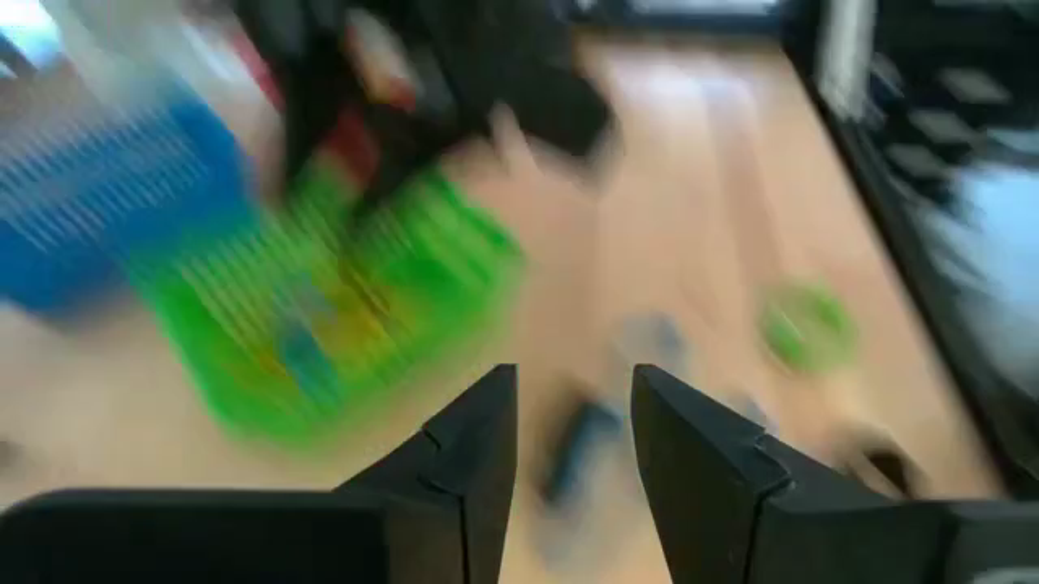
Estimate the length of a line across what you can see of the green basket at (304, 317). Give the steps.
True span ≈ 15.4 cm
Edges: (193, 374), (470, 205)
Span in pixels = √((470 − 193)² + (374 − 205)²) = 324 px
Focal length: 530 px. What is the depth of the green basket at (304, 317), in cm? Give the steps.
Distance = focal length × true span / span in pixels = 530 × 15.4 / 324 = 25.2 cm
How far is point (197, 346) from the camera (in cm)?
23.8
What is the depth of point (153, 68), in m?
0.431
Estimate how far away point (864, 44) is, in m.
0.444
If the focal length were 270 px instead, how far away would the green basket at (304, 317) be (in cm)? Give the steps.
Distance = focal length × true span / span in pixels = 270 × 15.4 / 324 = 12.8 cm
